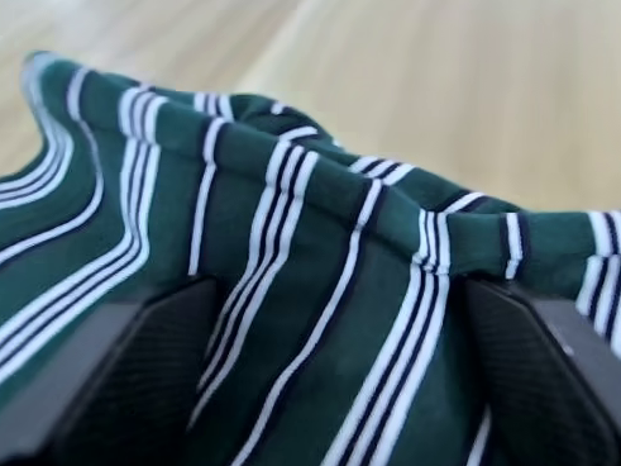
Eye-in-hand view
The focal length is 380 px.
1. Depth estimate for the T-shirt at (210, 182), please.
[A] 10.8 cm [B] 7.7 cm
[A]
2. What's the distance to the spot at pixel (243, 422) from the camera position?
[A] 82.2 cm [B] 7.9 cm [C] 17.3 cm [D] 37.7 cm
[B]
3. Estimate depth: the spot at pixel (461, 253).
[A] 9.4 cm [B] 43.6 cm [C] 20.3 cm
[A]
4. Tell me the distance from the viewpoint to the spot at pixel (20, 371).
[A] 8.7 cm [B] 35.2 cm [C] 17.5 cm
[A]
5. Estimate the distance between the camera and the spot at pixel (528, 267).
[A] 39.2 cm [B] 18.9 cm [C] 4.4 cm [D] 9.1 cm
[D]
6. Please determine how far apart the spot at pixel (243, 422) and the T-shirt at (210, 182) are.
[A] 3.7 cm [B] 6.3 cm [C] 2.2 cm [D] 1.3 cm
[B]
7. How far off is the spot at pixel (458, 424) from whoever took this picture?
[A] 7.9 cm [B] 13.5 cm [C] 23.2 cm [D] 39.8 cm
[A]
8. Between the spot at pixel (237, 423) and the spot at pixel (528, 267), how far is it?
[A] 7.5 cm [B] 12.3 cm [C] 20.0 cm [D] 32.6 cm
[A]
